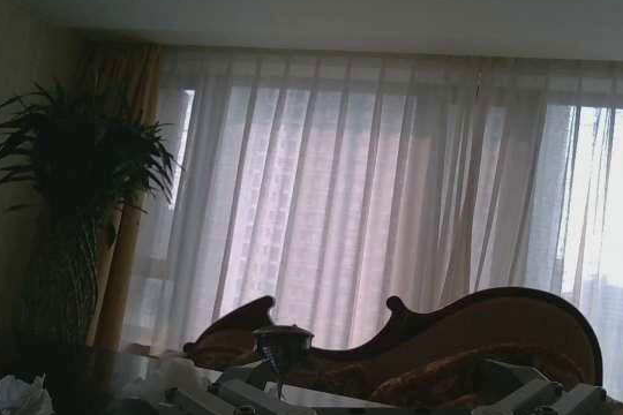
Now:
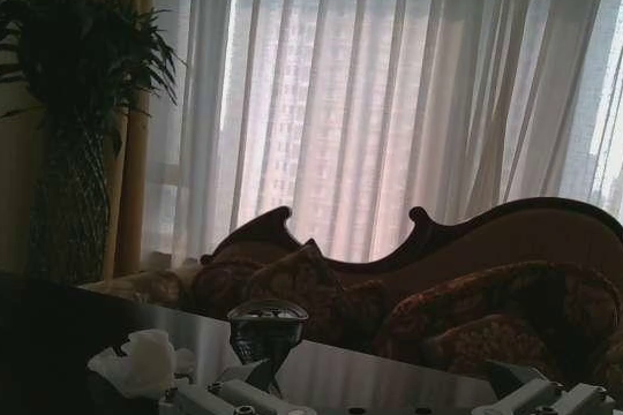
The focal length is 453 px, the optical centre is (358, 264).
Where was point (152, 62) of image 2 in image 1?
[152, 166]
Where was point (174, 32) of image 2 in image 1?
[174, 142]
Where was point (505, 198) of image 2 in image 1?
[475, 290]
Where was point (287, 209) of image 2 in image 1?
[271, 298]
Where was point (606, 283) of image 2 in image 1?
[570, 364]
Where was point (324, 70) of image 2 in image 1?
[308, 178]
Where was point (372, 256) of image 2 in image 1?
[350, 347]
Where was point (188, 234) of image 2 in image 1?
[169, 327]
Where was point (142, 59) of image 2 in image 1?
[143, 163]
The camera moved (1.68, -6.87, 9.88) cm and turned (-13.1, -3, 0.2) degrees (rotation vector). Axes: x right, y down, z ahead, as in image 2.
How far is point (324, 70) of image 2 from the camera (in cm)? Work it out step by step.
Match in image 1: (308, 178)
Lens distortion: small
Corrected for the turn = (308, 178) rotated by (13.1, 3, -0.2) degrees = (329, 65)
Shift in x = 329 - 324 = 5 px, too small to triangulate
Depth by eye ≈ 231.9 cm
